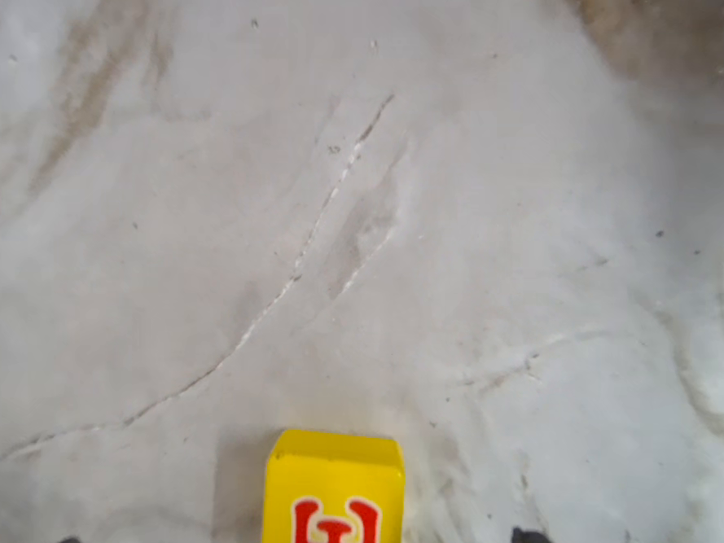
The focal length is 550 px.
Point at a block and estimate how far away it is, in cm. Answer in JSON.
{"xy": [333, 476], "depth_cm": 11.2}
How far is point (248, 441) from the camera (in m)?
0.134
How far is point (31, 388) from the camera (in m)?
0.140
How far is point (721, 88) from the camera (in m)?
0.122
